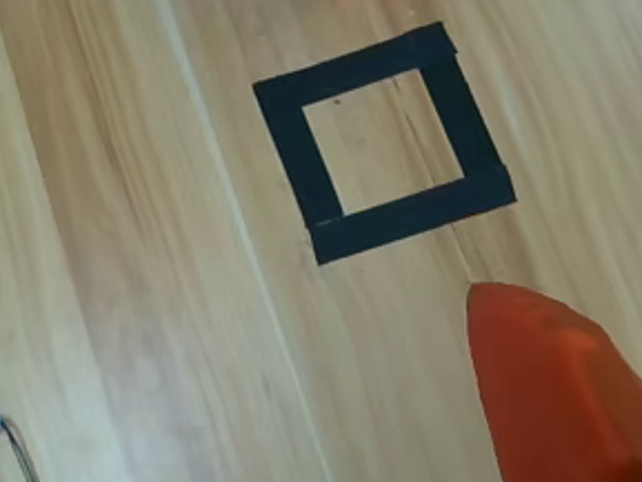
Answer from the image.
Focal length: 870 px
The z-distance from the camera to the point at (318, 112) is 45.2 cm.
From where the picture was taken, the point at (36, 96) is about 44.9 cm away.
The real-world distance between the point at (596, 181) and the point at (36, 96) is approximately 28.7 cm.
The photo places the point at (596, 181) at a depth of 44.9 cm.
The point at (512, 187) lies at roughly 44.7 cm from the camera.
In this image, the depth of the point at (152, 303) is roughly 42.6 cm.
